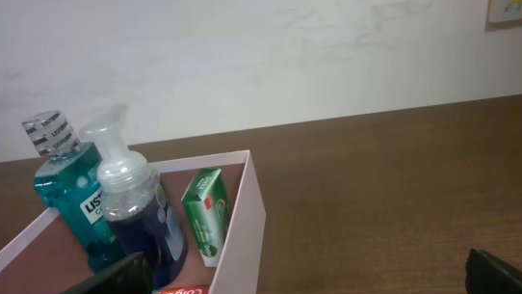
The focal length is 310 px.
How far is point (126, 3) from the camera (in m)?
0.529
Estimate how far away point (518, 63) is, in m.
0.569
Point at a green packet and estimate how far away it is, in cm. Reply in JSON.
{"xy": [205, 199], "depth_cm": 28.8}
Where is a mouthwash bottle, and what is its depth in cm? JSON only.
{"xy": [66, 185], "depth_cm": 27.6}
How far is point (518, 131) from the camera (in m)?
0.482
